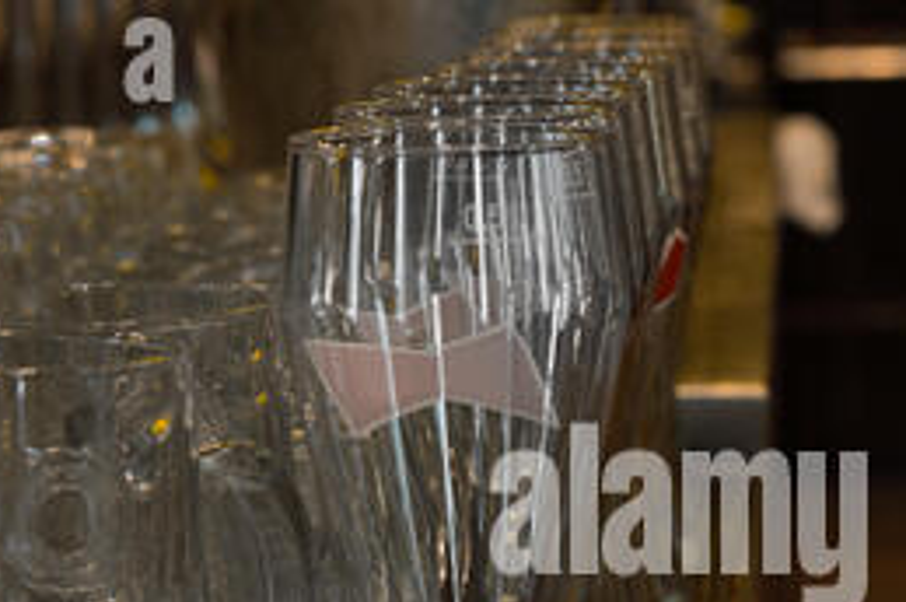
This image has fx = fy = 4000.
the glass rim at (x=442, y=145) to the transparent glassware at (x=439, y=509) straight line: 8.3 centimetres
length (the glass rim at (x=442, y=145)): 7.0 centimetres
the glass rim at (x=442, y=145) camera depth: 91.0 centimetres
